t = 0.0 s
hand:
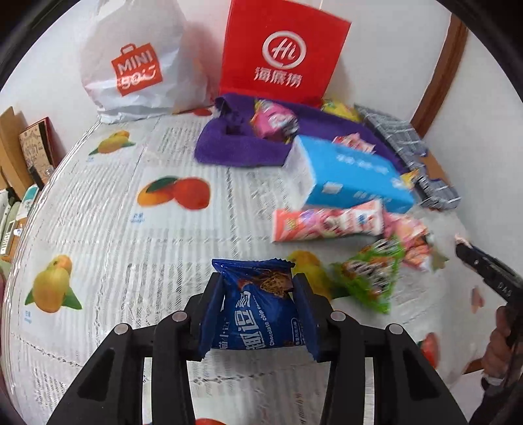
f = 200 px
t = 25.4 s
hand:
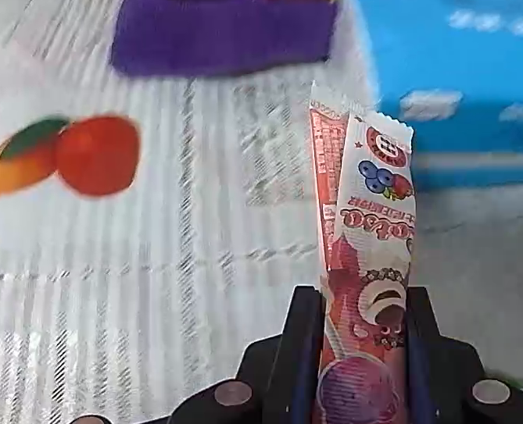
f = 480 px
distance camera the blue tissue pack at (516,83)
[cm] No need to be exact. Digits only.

15

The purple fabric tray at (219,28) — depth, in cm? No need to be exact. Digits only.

22

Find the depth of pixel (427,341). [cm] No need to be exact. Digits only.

9

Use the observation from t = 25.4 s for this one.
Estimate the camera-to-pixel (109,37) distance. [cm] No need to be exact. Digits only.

27

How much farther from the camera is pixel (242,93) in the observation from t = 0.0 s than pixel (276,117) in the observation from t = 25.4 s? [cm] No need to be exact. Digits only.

13

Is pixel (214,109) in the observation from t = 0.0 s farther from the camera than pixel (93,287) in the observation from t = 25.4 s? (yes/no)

yes

